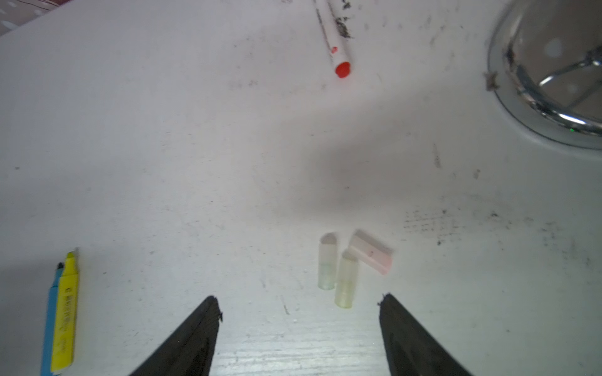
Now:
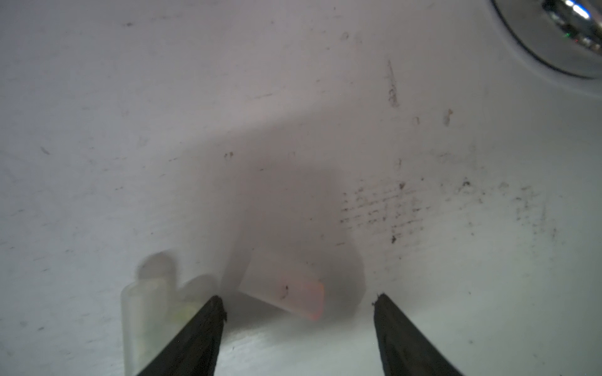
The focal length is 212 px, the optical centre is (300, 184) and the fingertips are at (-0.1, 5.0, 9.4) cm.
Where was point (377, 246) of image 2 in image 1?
[427, 245]
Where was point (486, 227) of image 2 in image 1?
[514, 246]
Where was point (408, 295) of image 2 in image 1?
[450, 280]
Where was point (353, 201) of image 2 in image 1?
[412, 216]
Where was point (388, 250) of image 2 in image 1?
[435, 249]
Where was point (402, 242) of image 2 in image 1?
[445, 245]
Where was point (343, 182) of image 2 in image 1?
[405, 206]
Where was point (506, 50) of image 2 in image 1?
[518, 134]
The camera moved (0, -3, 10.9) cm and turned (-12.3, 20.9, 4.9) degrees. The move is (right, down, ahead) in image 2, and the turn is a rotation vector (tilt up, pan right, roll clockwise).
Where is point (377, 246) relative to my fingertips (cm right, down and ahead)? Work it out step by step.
In image 1: (427, 245)
Lens distortion: small
Without the rotation = (427, 245) rotated by (12.3, -20.9, -4.9) degrees = (337, 187)
Disparity in y = 187 − 246 = -59 px
Pixels from centre = 187 − 184 = 3 px
Depth = (focal length × move down − pixels from centre × move ahead) ÷ disparity = (212 × (-3) − 3 × 10.9) ÷ (-59) = (-636 − 32.7) ÷ (-59) = -668.7 ÷ (-59) = 11.3 cm
Right of the camera ≈ 4.1 cm
Down from the camera ≈ 3.1 cm
Offset = (right, down, depth) − fingertips = (4.1, 3.1, 11.3) − (-0.1, 5.0, 9.4) = (4.2, -1.9, 1.9) cm
Would closing now pinch that exact spot? no
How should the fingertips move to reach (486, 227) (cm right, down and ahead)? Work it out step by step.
In image 1: (514, 246)
Lens distortion: small
Without the rotation = (514, 246) rotated by (12.3, -20.9, -4.9) degrees = (394, 179)
Disparity in x = 394 − 486 = -92 px
Pixels from centre = 394 − 300 = 94 px
Depth = (focal length × move right − pixels from centre × move ahead) ÷ disparity = (212 × 0 − 94 × 10.9) ÷ (-92) = (0 − 1024.6) ÷ (-92) = -1024.6 ÷ (-92) = 11.1 cm
Right of the camera ≈ 9.8 cm
Down from the camera ≈ 2.1 cm
Offset = (right, down, depth) − fingertips = (9.8, 2.1, 11.1) − (-0.1, 5.0, 9.4) = (9.9, -2.9, 1.7) cm
Would closing now pinch that exact spot? no
